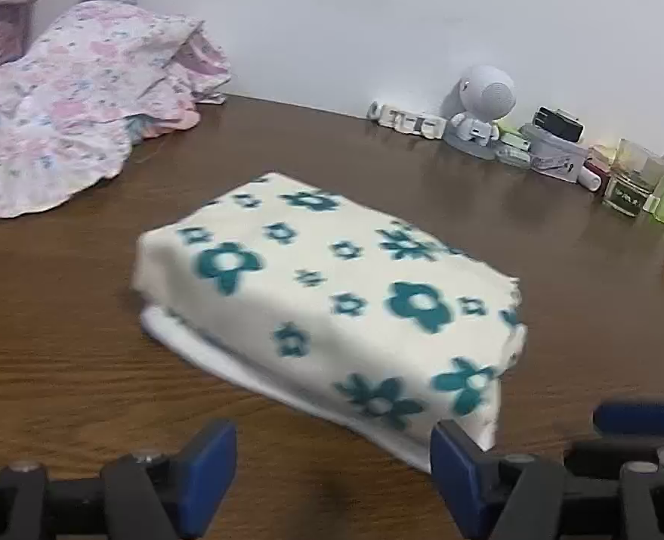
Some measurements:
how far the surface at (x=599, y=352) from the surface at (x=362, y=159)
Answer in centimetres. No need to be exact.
33
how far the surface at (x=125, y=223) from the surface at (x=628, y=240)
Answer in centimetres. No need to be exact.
61
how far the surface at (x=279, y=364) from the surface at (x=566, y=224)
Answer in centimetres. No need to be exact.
51
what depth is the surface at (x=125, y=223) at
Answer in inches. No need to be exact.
14
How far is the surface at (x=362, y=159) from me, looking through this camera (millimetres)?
601
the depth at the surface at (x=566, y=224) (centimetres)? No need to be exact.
63
